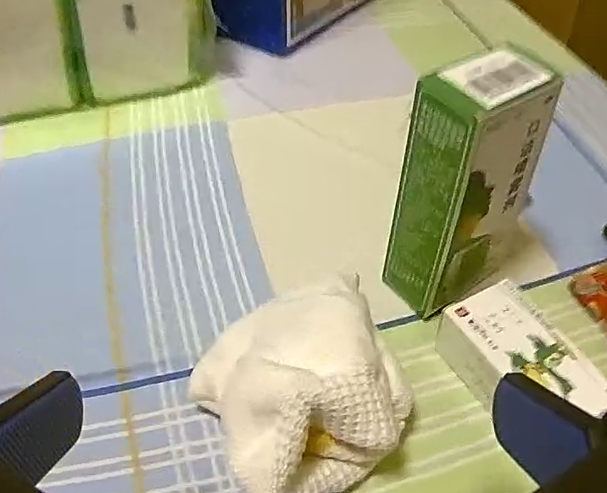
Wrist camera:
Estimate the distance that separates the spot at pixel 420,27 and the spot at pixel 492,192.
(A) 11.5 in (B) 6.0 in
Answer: A
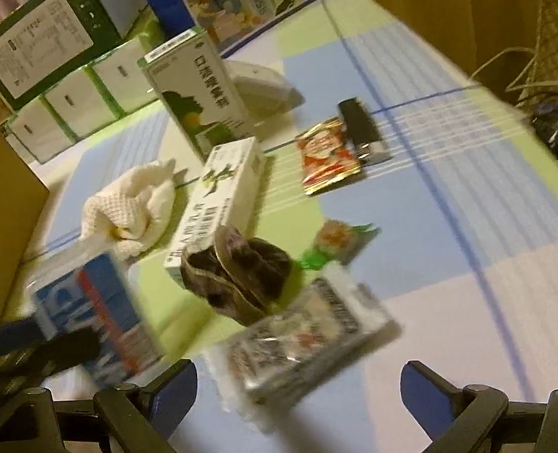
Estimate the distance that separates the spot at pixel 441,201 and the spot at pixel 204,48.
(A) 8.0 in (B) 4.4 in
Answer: A
